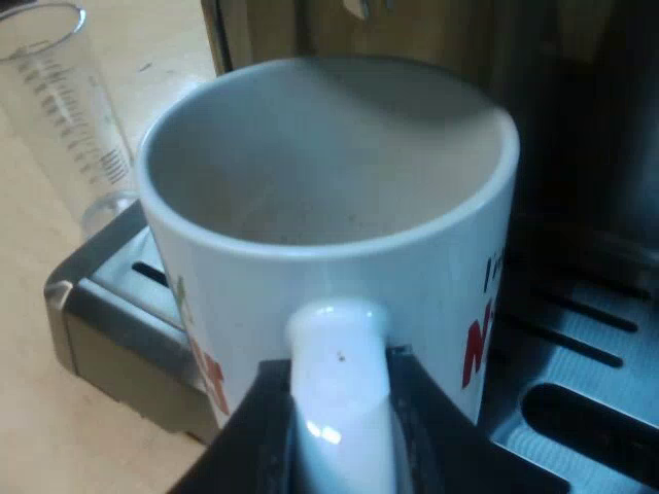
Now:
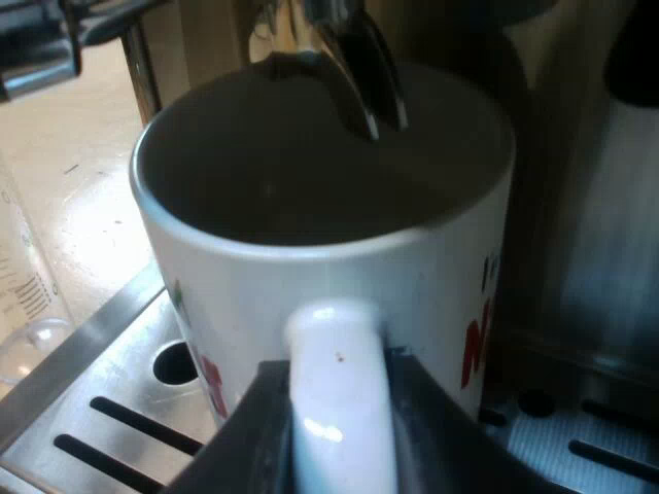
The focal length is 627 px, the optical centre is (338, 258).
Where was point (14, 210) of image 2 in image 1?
[99, 93]
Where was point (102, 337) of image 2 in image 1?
hidden
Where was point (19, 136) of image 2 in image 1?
[101, 35]
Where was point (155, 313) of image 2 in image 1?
hidden
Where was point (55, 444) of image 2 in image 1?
[129, 274]
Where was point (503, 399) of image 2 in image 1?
hidden
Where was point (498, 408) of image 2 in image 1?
hidden
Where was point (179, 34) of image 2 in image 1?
out of view
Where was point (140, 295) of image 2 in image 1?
hidden
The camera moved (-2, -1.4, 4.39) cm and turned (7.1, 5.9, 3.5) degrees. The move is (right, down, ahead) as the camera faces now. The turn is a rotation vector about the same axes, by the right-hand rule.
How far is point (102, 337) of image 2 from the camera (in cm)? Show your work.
In image 1: hidden, so can't triangulate
Estimated depth ≈ 22.9 cm
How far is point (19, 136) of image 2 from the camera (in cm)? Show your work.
In image 1: (101, 35)
Lens distortion: small
Corrected for the turn = (101, 35) rotated by (-7.1, -5.9, -3.5) degrees = (23, 128)
Parallax in y = 128 − 136 = -8 px, too small to triangulate
Estimated depth ≈ 45.7 cm
